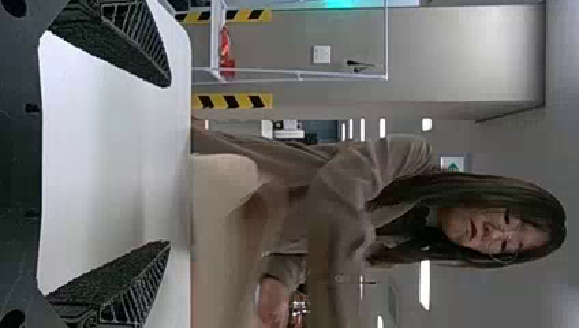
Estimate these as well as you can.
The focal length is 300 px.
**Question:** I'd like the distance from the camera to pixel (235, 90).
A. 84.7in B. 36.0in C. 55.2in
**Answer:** A

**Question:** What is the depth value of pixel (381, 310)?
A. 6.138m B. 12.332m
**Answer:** A

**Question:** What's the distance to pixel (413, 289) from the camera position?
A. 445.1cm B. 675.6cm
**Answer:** A

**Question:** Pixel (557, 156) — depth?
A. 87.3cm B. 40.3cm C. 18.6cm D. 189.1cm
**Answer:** D

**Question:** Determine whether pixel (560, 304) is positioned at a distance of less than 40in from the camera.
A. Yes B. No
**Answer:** B

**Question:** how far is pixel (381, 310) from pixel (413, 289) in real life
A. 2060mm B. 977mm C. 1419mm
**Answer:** A

